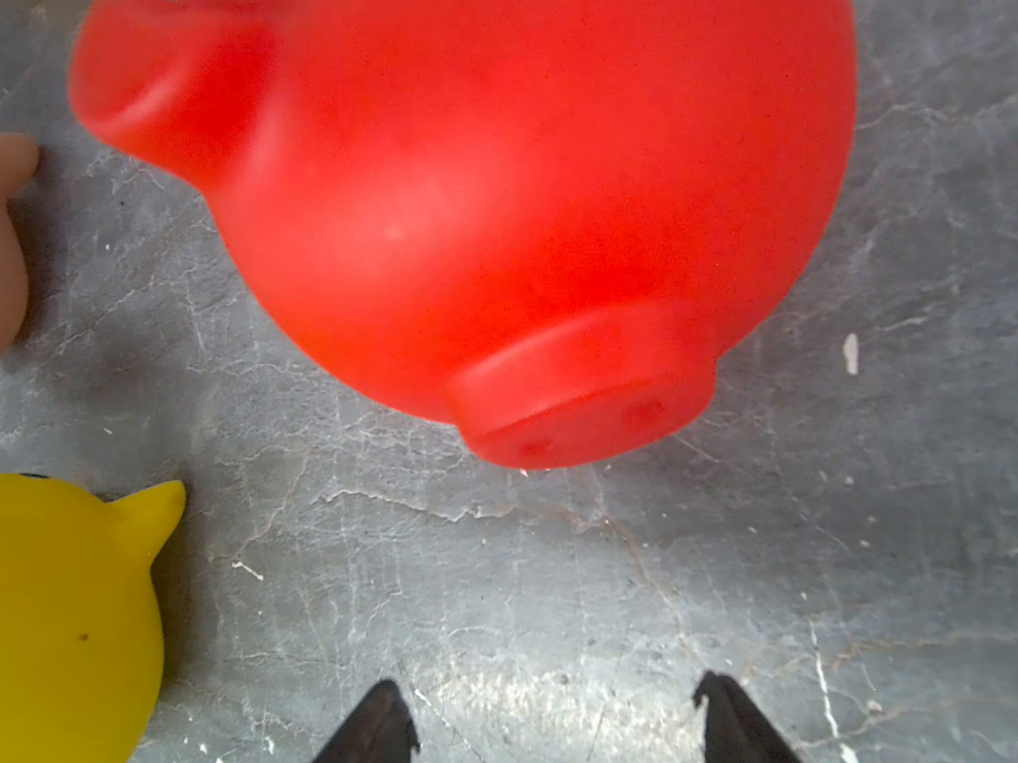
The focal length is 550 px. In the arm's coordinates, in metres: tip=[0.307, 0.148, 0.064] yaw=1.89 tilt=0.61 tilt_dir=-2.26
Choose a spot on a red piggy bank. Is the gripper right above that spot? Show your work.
Red piggy bank: at (506, 128)
Spot straight below the gripper: (628, 605)
Error right in the image: about 0.008 m, after correcting for the viewing angle (in raw pixels, the point is left of the landing spot)
Error up in the image: about 0.076 m
Image right, in the arm's axes = (cos(yaw), sin(yaw)) = (cos(1.89), sin(1.89)) = (-0.314, 0.949)
Image up, in the arm's axes = (-sin(yaw), cos(yaw)) = (-0.949, -0.314)
Move = error right * image right + error up * image up = 0.008 * (-0.314, 0.949) + 0.076 * (-0.949, -0.314) = (-0.075, -0.016) m
Goal = tip + move = (0.307, 0.148) + (-0.075, -0.016) = (0.232, 0.132) m
Distance to move = sqrt((-0.075)^2 + (-0.016)^2) = 0.077 m
Lined up (within 0.02 m)? 0.077 >= 0.02, so no
